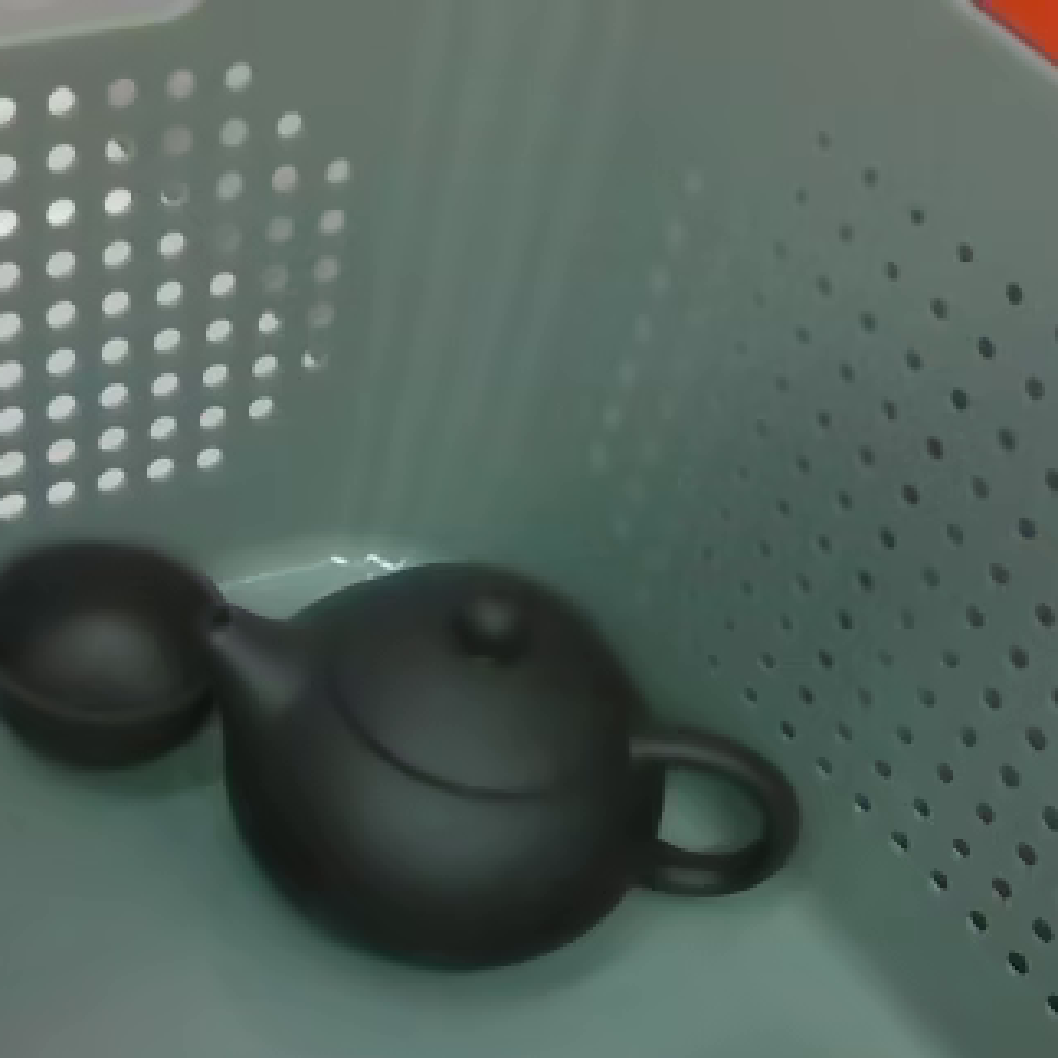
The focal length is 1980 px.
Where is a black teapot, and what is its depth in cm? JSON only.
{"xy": [450, 761], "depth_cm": 34.9}
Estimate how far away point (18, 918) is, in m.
0.361
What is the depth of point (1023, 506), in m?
0.315
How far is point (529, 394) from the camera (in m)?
0.388
